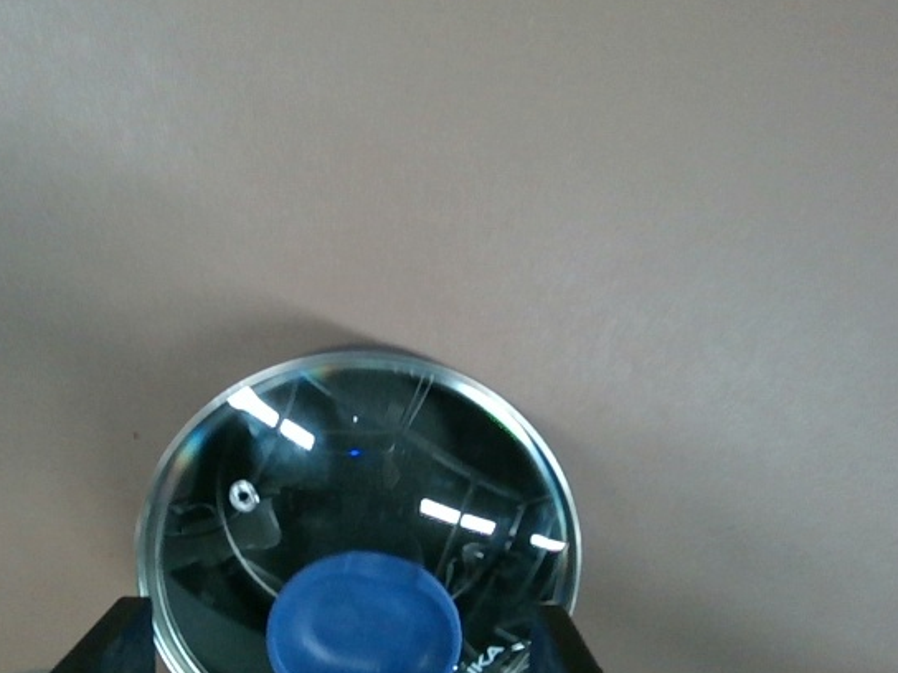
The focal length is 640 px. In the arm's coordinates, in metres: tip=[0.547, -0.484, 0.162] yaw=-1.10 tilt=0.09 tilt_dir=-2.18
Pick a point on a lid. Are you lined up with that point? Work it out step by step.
Lid: at (354, 449)
Going straight down, the gripper lands at: (346, 549)
Offset right in the picture ≈ 0.003 m
Offset up in the picture ≈ 0.025 m
Picture right, in the arm's axes = (cos(yaw), sin(yaw)) = (cos(-1.10), sin(-1.10)) = (0.454, -0.891)
Picture up, in the arm's axes = (-sin(yaw), cos(yaw)) = (0.891, 0.454)
Move = offset right × picture right + offset up × picture up = 0.003 × (0.454, -0.891) + 0.025 × (0.891, 0.454) = (0.024, 0.009) m
Goal = tip + move = (0.547, -0.484) + (0.024, 0.009) = (0.571, -0.475) m
Distance to move = √(0.024² + 0.009²) = 0.026 m
Lined up (within 0.02 m)? 0.026 ≥ 0.02, so no
